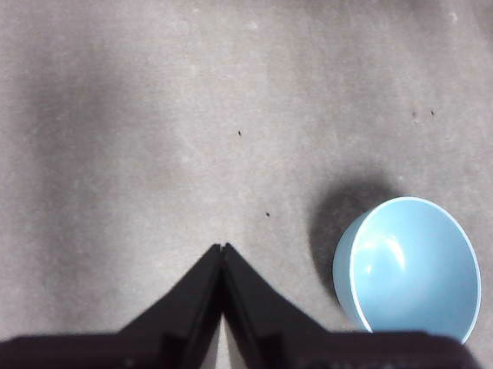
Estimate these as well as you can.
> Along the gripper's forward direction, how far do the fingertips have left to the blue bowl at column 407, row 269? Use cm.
I'd say 18.2 centimeters.
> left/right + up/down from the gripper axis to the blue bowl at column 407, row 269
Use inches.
It's 6.4 inches to the right and 5.0 inches down.
